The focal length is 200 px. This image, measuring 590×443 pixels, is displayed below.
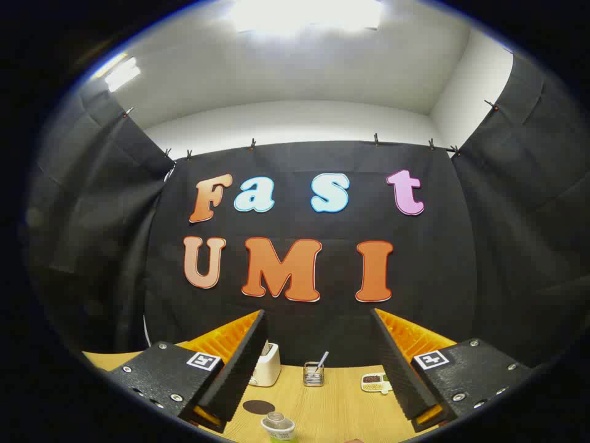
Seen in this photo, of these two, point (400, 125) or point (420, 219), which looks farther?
point (400, 125)

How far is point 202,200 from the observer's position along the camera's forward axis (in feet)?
3.681

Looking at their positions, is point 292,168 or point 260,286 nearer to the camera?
point 260,286

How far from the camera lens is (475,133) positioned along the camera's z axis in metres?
0.714

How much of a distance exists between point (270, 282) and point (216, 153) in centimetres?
111.7

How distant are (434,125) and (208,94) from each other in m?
2.914

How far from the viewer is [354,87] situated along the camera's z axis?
1808 millimetres

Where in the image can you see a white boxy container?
(267, 364)

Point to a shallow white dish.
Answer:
(377, 382)

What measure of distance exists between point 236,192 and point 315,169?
449mm

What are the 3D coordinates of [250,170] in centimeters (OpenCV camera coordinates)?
(-26.7, -34.0, 113.4)

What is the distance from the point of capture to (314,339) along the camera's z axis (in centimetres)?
68.0

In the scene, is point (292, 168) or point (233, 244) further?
point (292, 168)

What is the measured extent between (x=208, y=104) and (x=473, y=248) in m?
3.221

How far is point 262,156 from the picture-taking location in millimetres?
1175

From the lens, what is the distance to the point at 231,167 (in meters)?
1.200

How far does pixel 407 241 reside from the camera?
762mm

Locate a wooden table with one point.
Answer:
(345, 402)

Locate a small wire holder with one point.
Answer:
[314, 373]

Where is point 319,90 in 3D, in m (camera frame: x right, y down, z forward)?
(0.233, -1.813, 1.929)

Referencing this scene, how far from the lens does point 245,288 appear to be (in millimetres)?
816
